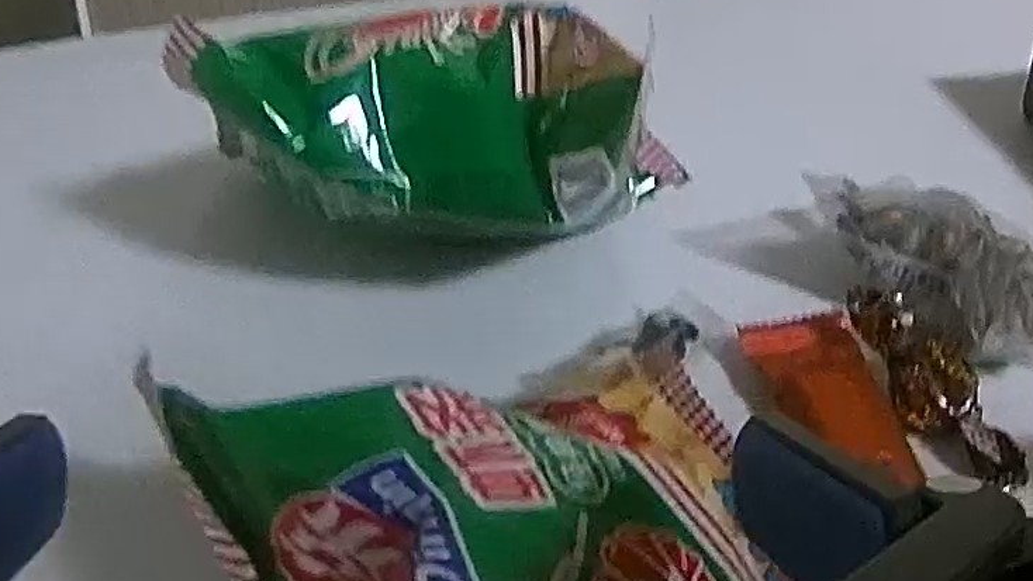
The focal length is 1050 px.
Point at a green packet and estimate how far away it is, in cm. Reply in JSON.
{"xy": [490, 121], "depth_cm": 25.5}
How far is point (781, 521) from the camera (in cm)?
11.4
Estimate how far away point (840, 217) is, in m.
0.276
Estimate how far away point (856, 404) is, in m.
0.238
